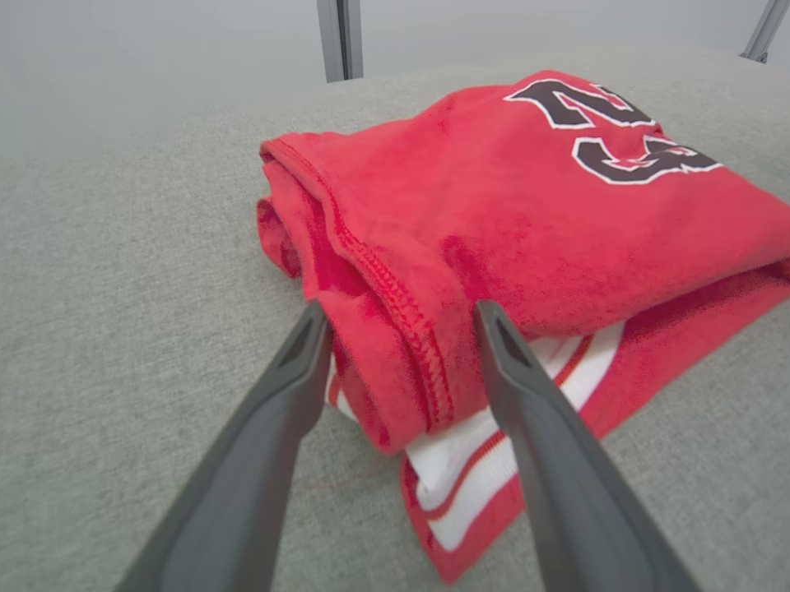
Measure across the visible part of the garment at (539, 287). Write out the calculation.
Actual size ≈ 15.8 cm
Endpoints: (400, 121), (640, 406)
Size in pixels = √((640 - 400)² + (406 - 121)²) = 373 px
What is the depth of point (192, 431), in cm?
12.7
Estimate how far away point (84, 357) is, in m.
0.142
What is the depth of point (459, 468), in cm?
10.3
